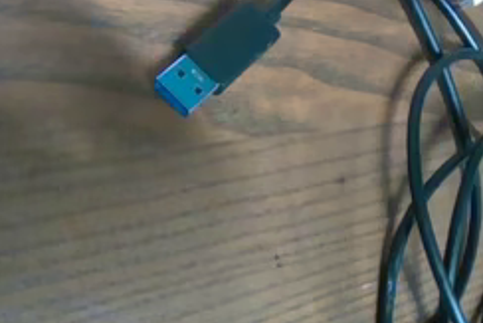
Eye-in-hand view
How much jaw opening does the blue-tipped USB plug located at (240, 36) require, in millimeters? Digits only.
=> 15
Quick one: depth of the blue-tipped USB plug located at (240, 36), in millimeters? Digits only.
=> 180
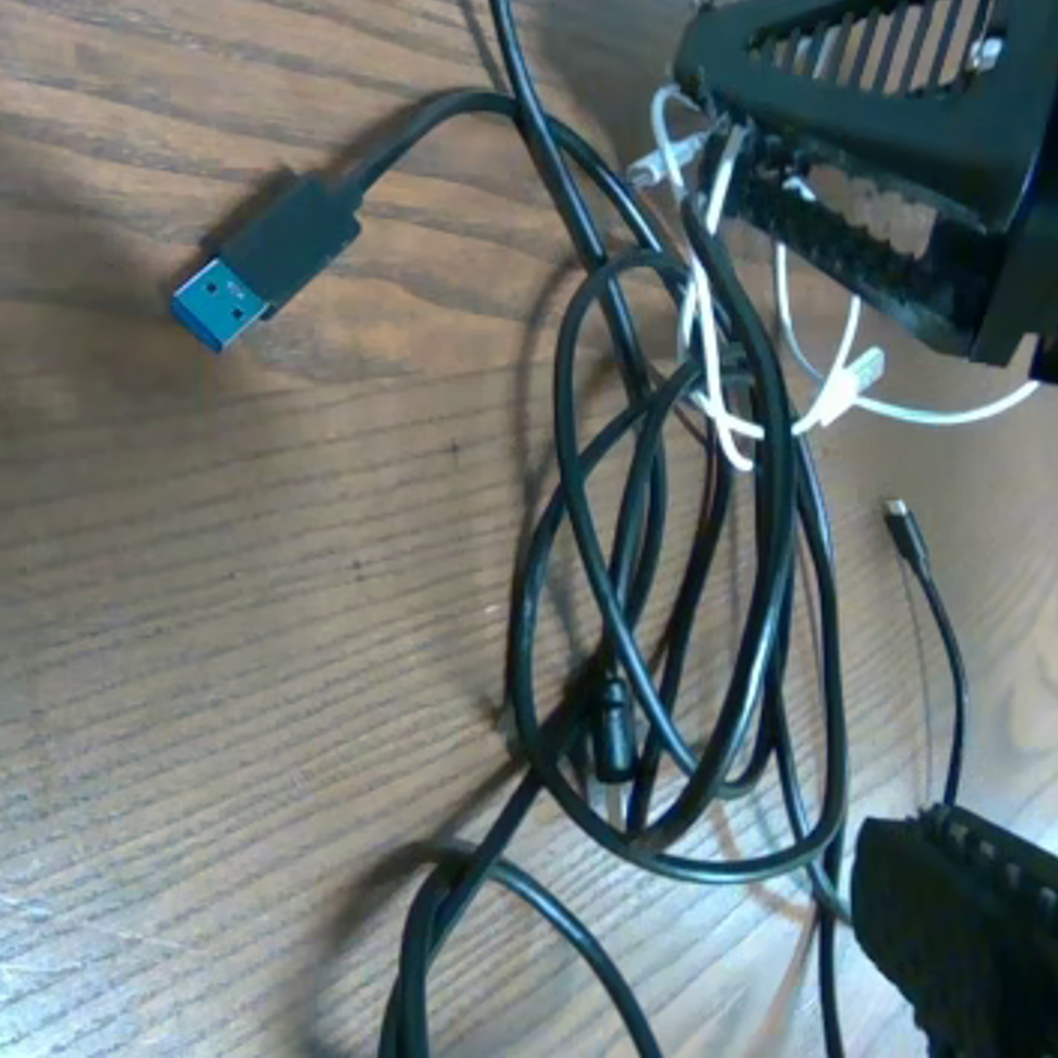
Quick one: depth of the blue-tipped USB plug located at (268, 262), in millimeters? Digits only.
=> 175
